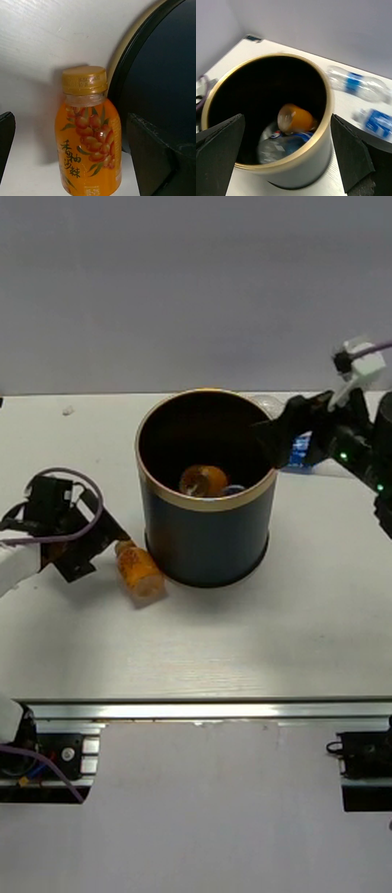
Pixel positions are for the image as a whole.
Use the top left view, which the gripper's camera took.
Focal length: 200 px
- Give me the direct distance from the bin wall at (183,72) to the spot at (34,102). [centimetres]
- 12.8 centimetres
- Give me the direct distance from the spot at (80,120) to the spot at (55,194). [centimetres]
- 15.9 centimetres
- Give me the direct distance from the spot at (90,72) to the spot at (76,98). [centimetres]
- 2.4 centimetres
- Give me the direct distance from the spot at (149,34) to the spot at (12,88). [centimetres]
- 13.6 centimetres
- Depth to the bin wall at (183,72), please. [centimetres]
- 16.3 centimetres
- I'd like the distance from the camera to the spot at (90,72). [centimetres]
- 16.4 centimetres
